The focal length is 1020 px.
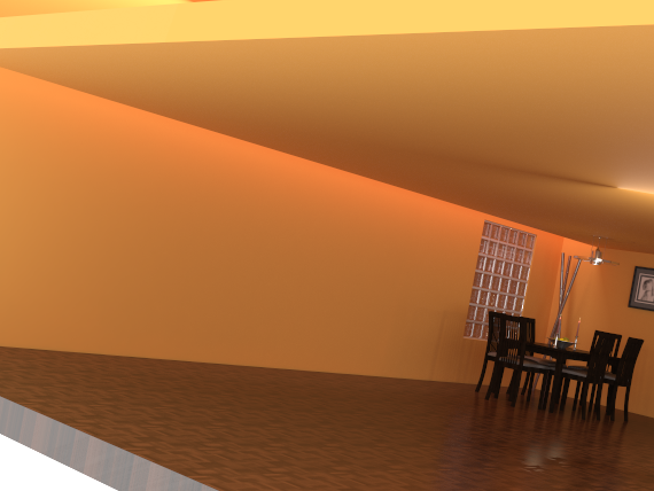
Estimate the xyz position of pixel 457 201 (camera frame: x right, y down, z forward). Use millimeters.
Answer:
(1159, -394, 9177)

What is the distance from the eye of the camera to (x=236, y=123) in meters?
6.55

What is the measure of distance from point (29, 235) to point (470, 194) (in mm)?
3595

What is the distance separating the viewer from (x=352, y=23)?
3641 mm

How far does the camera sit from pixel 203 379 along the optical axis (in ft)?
22.8

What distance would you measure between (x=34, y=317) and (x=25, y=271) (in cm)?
33

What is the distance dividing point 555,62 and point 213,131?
4.01m

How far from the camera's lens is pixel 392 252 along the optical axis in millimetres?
9589

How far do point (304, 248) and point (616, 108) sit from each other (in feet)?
15.8

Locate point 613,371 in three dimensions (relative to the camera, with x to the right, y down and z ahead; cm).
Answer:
(281, 124, 1018)

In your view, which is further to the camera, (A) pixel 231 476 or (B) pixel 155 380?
(B) pixel 155 380

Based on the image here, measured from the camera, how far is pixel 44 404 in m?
4.81

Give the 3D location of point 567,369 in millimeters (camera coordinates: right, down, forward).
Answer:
(2185, 1136, 9410)

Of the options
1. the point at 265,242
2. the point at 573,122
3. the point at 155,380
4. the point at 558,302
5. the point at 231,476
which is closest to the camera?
the point at 231,476

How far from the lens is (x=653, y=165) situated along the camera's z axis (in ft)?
17.5

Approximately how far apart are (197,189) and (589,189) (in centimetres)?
286

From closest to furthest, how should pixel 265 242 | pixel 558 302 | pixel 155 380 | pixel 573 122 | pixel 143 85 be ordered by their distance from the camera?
1. pixel 573 122
2. pixel 143 85
3. pixel 155 380
4. pixel 265 242
5. pixel 558 302

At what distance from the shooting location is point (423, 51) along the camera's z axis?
368 centimetres

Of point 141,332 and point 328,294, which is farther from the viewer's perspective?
point 328,294

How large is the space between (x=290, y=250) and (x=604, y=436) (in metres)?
2.92

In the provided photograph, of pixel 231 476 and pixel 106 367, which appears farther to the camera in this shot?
pixel 106 367

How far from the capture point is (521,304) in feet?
37.5

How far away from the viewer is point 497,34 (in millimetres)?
3293
